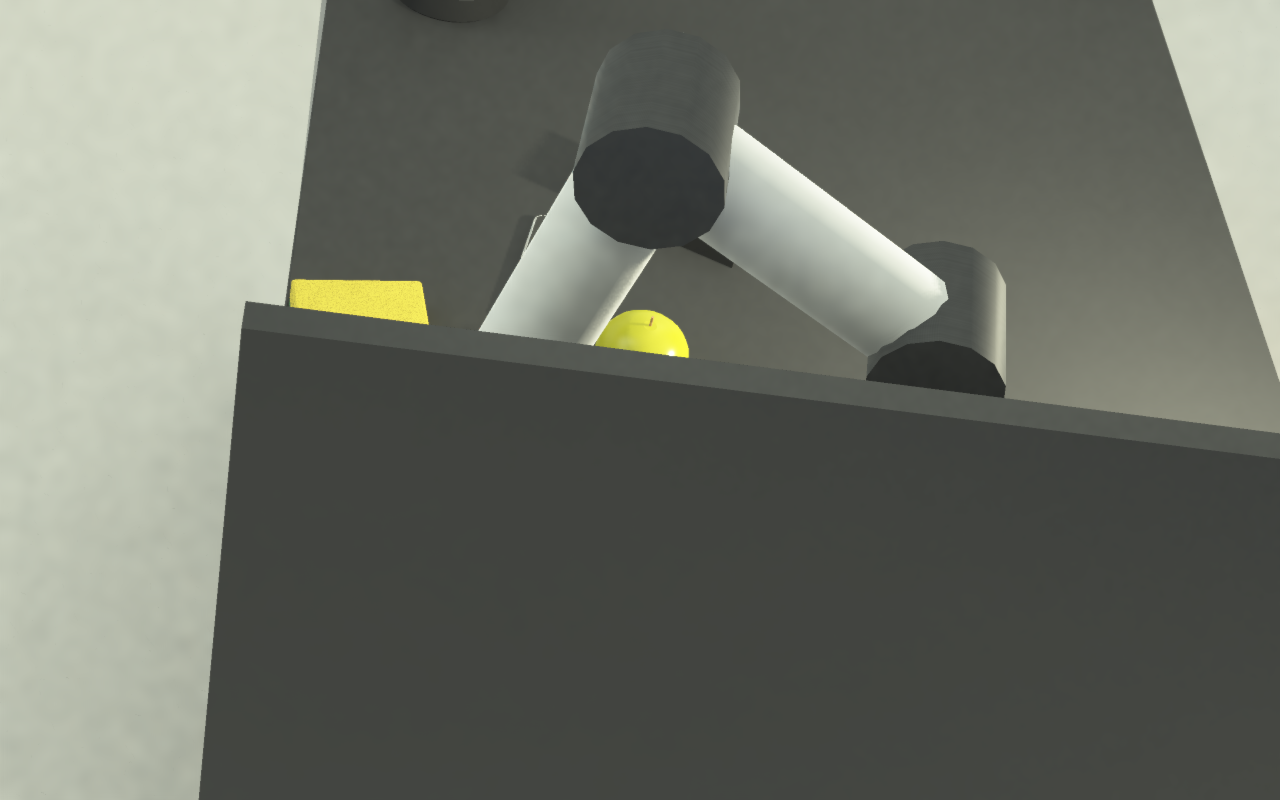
> Guess how far point x=675, y=334 is from the lens.
Point x=675, y=334 sits about 1.76m away.
> Could you tell me how far apart point x=451, y=14 and point x=81, y=311 really are?
I get 0.94m.
> Hey, which is nearer the camera, point x=81, y=311 or point x=525, y=235?
The closer one is point x=525, y=235.
> How far is point x=642, y=340 from me, looking through this camera?
Somewhere near 1.74m.
> Find the depth of point x=962, y=111.
It's about 2.19m away.
> distance from camera to point x=451, y=14?
Somewhere near 2.11m.
